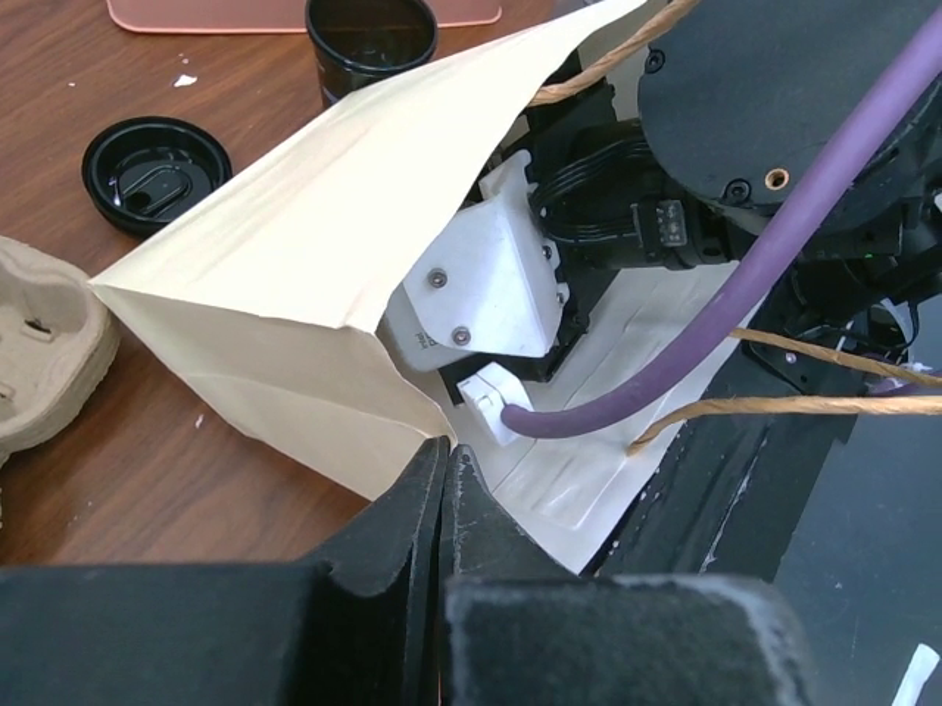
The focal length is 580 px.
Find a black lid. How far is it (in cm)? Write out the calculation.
Location: (152, 168)
Opposite edges: (96, 204), (202, 130)
Span in pixels = sqrt((202 - 96)^2 + (204 - 130)^2) = 129 px
Real span: about 8.7 cm
Distance = focal length * real span / span in pixels = 580 * 8.7 / 129 = 39.1 cm
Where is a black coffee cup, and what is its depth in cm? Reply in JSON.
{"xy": [368, 40], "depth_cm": 41.8}
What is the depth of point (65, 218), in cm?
38.7
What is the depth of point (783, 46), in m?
0.11
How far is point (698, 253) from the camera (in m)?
0.20
